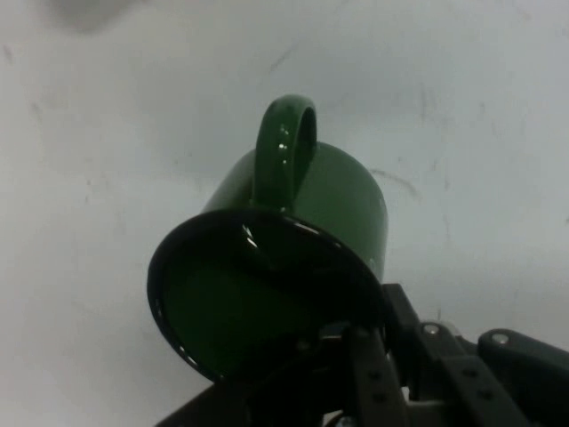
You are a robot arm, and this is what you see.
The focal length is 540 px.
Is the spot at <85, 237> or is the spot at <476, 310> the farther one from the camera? Looks like the spot at <85, 237>.
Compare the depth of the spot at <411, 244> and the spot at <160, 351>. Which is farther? The spot at <160, 351> is further away.
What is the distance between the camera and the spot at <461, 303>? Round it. The spot at <461, 303> sits about 35cm away.
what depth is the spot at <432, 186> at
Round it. 34cm or so.
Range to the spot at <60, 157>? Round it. Around 40cm.
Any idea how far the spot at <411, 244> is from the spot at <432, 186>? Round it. Best guess: 4cm.
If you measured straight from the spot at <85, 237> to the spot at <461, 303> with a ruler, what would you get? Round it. It's about 27cm.
